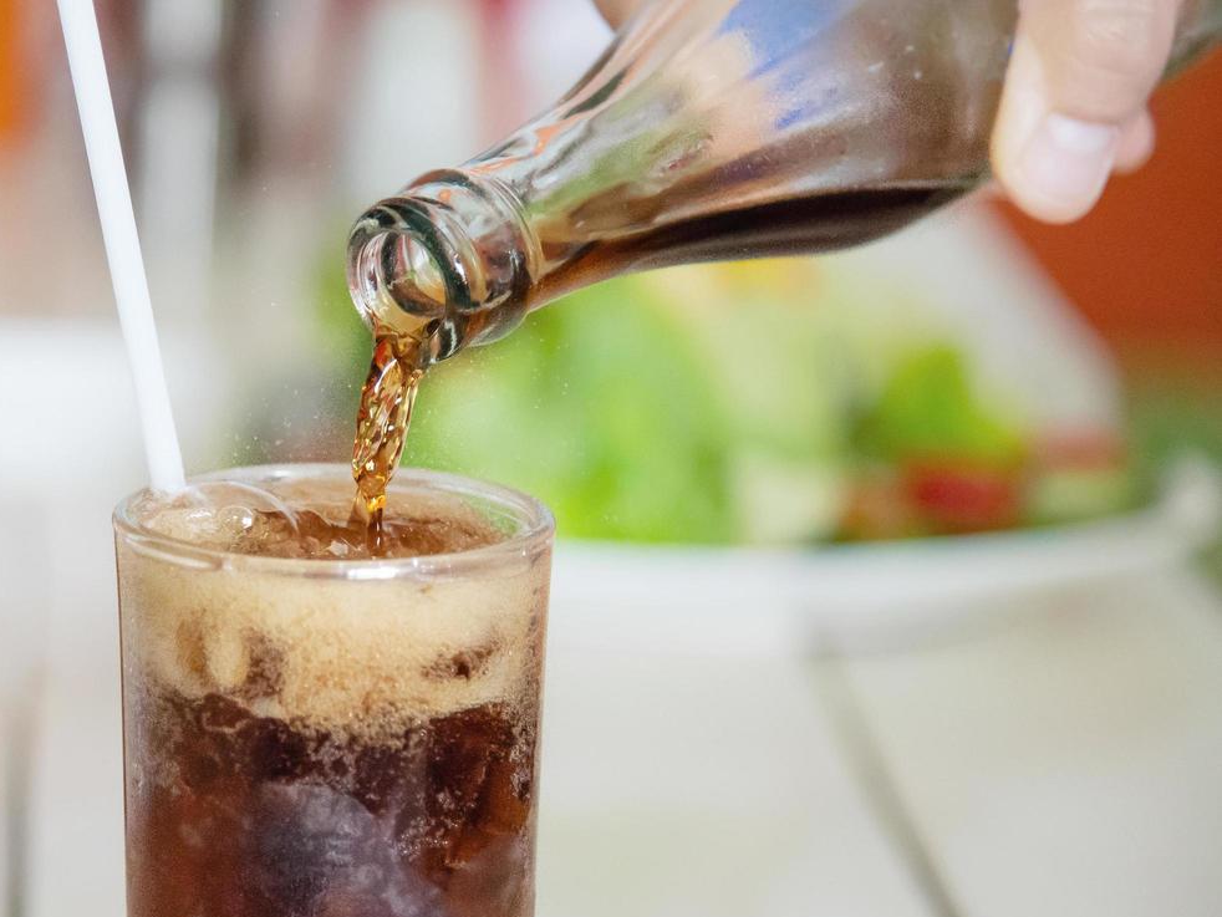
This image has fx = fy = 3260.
point (64,907) vs the glass rim @ (350,567) nearer: the glass rim @ (350,567)
est. distance the glass rim @ (350,567) to the bottle mouth opening @ (402,278): 57 millimetres
distance camera to the bottle mouth opening @ (402,278): 495 millimetres
